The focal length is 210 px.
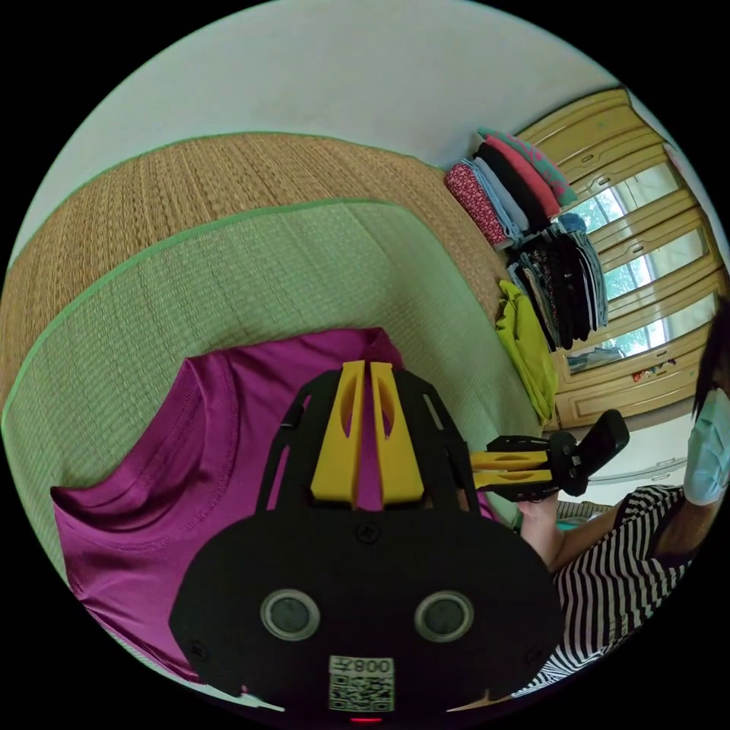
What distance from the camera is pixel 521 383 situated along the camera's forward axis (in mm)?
490

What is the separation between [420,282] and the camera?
1.160ft

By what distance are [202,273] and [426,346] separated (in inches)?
12.27

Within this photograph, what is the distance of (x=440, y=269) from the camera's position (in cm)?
40.5

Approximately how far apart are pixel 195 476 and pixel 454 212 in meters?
0.901

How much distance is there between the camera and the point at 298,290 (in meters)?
0.231

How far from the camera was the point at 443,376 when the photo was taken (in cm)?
32.8

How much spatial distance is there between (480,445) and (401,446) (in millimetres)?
341

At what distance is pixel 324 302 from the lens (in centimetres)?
24.6

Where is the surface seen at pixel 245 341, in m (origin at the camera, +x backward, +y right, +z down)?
(-0.191, -0.123, -0.029)

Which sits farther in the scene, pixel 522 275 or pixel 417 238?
pixel 522 275

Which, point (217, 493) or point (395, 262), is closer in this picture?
point (217, 493)

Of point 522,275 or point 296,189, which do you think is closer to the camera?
point 296,189

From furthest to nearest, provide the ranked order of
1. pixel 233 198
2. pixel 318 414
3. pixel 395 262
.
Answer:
1. pixel 395 262
2. pixel 233 198
3. pixel 318 414

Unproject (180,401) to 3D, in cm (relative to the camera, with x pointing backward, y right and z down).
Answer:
(-14.0, -16.3, 2.7)

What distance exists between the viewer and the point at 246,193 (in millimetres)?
214

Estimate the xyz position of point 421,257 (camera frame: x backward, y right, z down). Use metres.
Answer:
(-0.379, 0.102, -0.220)

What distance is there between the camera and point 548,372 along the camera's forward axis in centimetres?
53.5

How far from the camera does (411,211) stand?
1.387 feet

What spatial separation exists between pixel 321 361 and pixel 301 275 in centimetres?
11.1

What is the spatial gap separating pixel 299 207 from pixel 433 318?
0.914ft

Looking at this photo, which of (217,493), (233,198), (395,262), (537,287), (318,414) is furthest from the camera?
(537,287)

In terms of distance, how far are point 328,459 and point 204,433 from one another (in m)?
0.153
